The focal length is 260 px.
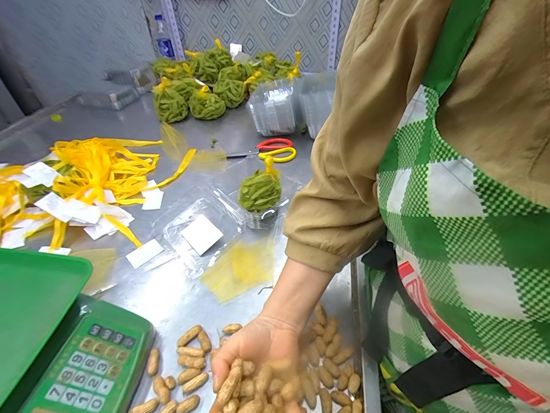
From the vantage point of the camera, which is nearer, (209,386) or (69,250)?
(209,386)

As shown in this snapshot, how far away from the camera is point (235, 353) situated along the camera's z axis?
11.52 inches

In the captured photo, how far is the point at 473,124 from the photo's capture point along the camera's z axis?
0.17m

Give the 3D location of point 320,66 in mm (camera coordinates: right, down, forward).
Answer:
(200, -622, 1163)

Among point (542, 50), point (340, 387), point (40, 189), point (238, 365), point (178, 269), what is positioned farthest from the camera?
point (40, 189)

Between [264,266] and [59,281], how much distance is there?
30.4 cm

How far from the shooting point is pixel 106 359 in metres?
0.33

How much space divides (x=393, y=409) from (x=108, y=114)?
1.09 meters

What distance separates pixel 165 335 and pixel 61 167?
43.6cm

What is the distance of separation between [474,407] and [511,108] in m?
0.26

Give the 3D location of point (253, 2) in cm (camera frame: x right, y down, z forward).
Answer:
(-8.7, -80.7, 104.0)

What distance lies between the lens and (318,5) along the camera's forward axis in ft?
3.30

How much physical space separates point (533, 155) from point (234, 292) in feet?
1.36

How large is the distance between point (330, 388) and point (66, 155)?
0.78 m

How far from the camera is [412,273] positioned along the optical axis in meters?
0.23

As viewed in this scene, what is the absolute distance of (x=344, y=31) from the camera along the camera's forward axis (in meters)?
1.04

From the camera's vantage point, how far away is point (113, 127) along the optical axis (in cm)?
93.1

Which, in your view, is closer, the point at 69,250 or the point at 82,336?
the point at 82,336

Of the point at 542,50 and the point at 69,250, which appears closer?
the point at 542,50

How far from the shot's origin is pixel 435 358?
0.25 metres

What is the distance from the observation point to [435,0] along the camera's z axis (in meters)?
0.14

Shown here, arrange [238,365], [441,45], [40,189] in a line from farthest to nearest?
[40,189] → [238,365] → [441,45]

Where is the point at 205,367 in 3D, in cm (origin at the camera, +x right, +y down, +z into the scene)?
(-9.7, 22.5, 36.8)
